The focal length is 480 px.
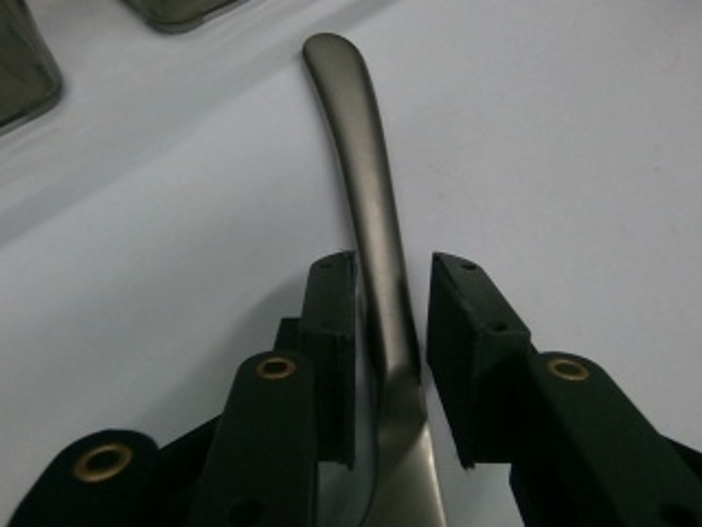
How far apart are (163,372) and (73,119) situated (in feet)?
0.25

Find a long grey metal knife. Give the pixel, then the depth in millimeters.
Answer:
[374, 220], 120 millimeters

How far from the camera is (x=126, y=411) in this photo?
0.10 m

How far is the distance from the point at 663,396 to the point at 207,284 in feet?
0.37

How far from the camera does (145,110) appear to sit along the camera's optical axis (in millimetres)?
134

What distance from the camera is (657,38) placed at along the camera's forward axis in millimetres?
172

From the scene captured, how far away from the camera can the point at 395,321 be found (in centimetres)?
9.7

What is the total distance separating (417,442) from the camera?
0.09 metres

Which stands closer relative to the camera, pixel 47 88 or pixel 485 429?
pixel 485 429

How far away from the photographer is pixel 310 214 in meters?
0.12

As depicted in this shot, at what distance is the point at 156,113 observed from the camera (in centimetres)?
13.4

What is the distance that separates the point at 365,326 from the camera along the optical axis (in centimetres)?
9.9

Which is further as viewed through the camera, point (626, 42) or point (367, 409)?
point (626, 42)

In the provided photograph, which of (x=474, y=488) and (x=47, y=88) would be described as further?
(x=47, y=88)

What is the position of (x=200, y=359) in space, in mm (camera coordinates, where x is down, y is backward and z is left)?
(21, -106, 33)

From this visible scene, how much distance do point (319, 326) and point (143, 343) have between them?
0.178 feet

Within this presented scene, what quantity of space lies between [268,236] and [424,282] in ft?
0.14

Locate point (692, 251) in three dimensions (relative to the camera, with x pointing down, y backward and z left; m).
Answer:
(-0.003, -0.132, -0.096)
